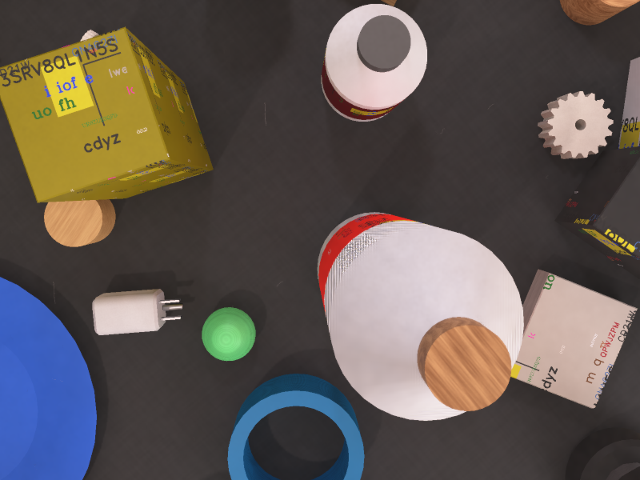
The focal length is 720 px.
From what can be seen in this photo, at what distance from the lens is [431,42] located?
0.545 m

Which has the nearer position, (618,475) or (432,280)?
(432,280)

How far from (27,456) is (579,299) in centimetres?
43.7

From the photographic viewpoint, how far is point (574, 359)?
538mm

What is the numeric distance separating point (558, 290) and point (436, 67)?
7.52 inches

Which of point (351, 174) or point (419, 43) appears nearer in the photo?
point (419, 43)

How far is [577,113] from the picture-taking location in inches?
20.85

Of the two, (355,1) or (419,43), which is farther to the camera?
(355,1)

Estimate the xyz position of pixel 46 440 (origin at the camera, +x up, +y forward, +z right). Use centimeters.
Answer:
(-15.4, 55.0, -21.0)

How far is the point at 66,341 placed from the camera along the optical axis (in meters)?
0.535

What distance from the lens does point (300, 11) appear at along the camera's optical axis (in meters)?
0.541

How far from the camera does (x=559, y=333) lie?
1.759 feet

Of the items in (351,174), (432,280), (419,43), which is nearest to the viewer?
(432,280)

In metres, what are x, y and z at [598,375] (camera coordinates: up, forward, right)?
(-0.102, 0.539, 0.209)

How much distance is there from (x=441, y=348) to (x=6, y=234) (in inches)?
16.26

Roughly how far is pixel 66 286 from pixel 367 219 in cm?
24.6

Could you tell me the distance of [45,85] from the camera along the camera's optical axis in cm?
35.8

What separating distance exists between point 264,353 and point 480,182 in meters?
0.213

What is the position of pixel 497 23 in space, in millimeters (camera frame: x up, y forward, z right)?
(165, 546, 135)

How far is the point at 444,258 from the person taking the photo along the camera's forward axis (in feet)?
0.985

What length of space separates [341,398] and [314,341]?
4.8 cm

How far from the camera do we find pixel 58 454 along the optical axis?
21.54 inches

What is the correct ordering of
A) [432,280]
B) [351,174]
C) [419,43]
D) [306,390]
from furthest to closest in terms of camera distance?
[351,174] > [306,390] > [419,43] > [432,280]
